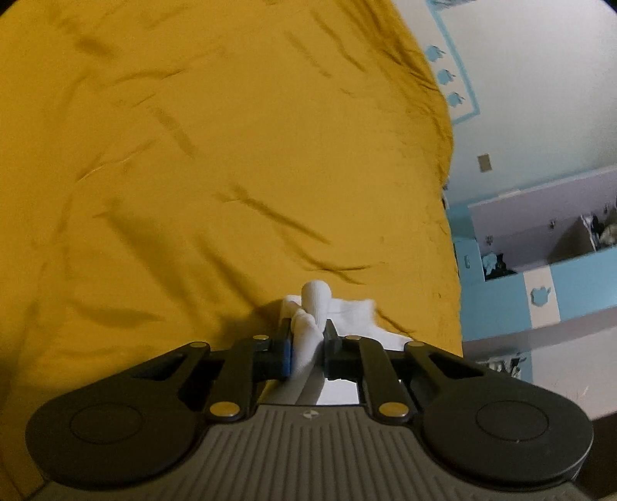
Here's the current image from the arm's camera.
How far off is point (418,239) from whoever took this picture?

I'd estimate 24.0 inches.

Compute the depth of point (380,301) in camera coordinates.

The depth is 14.3 inches.

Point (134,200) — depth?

5.2 inches, roughly.

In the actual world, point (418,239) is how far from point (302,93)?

About 16.3 inches, straight-line.

